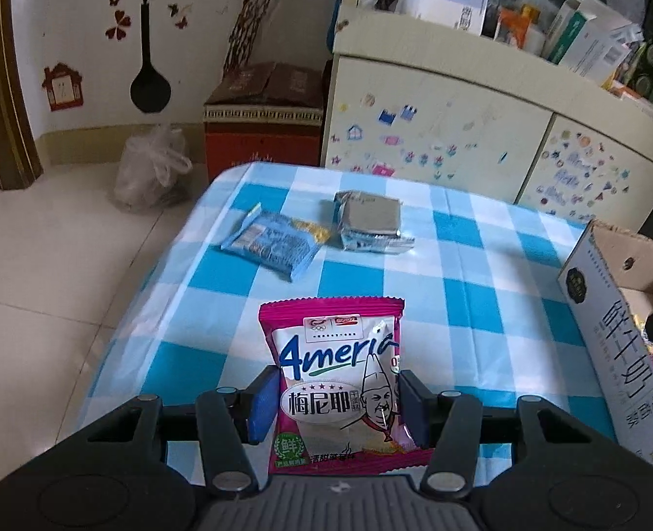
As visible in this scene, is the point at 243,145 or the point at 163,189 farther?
the point at 163,189

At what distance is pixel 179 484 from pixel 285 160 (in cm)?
62.3

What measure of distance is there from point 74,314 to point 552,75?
839mm

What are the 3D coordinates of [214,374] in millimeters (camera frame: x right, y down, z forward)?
(-78, 74, 234)

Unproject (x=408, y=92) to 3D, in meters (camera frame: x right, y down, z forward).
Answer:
(0.089, -0.195, 0.367)

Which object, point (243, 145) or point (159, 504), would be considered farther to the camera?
point (243, 145)

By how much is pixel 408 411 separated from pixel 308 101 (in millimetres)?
564

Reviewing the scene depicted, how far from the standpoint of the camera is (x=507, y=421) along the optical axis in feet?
0.28

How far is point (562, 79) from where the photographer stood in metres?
0.32

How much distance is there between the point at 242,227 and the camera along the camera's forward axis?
0.33 meters

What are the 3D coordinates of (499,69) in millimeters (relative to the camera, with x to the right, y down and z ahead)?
(188, -222, 328)

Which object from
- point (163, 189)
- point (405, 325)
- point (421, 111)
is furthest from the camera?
point (163, 189)

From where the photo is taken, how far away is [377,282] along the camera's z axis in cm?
31.2

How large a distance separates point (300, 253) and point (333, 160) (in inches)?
6.99

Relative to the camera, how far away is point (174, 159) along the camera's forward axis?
70.6 cm

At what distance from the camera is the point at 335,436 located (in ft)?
0.43

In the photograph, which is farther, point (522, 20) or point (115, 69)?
point (115, 69)

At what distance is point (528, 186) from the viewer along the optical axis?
426mm

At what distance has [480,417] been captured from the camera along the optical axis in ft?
0.27

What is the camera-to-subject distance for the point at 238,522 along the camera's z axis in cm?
4.7

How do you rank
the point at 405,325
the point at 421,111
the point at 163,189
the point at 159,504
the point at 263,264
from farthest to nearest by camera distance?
the point at 163,189 > the point at 421,111 > the point at 263,264 > the point at 405,325 > the point at 159,504

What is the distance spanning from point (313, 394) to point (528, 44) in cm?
43.2

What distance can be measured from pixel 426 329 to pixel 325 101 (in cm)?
47.9
